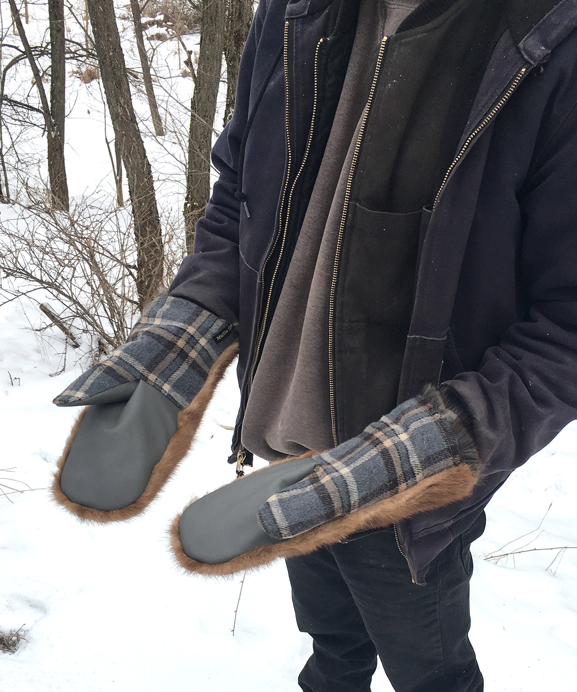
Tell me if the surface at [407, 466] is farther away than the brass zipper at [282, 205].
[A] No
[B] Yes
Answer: A
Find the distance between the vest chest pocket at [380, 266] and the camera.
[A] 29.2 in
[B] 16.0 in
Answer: A
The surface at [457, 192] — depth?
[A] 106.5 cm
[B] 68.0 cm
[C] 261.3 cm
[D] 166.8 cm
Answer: B
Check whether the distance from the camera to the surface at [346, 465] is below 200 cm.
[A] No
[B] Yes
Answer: B
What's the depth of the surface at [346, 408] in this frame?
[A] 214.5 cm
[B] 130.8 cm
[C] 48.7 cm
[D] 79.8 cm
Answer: D
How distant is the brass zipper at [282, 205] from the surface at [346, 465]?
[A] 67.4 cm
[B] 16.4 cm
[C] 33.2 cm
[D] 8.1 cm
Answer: C
